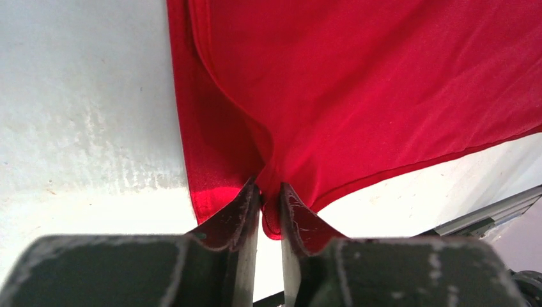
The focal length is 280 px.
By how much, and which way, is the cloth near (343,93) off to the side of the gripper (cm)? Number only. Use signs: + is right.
4.0
